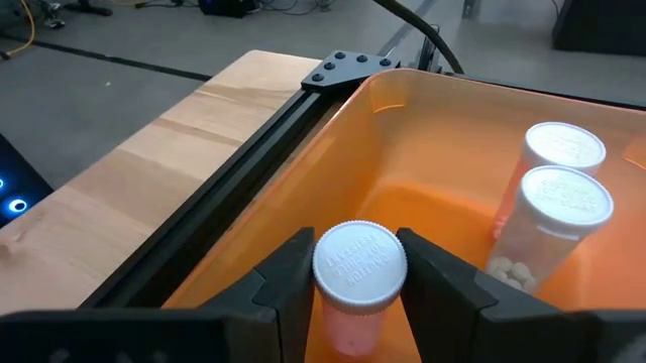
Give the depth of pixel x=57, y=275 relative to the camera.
17.7 cm.

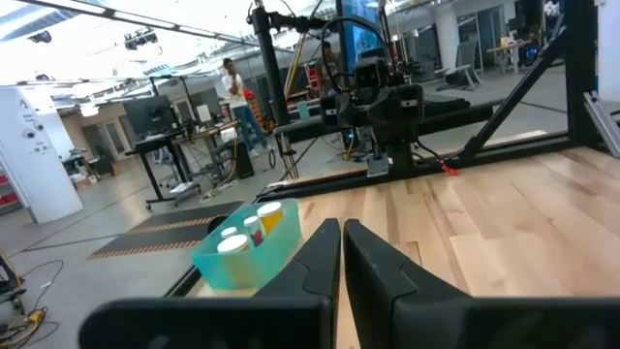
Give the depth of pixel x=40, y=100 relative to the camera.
418.1 cm.

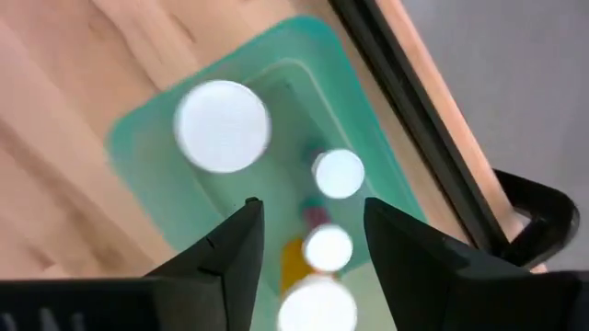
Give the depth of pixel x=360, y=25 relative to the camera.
18.5 cm.

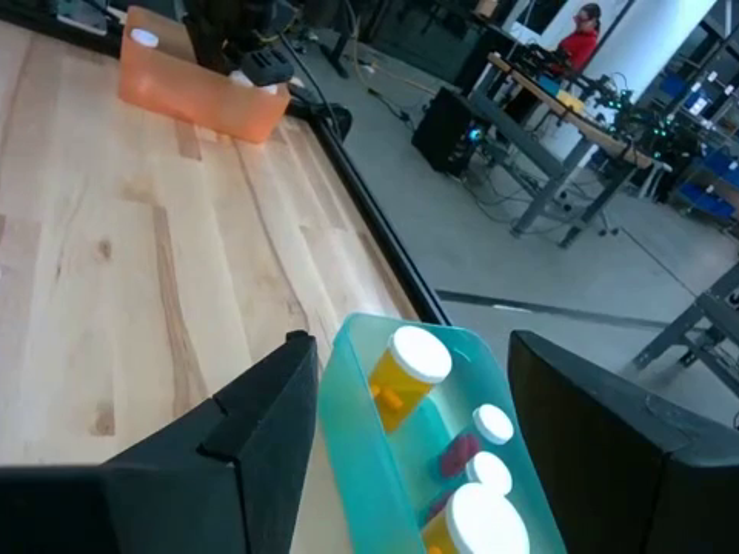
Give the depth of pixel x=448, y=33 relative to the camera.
489.2 cm.

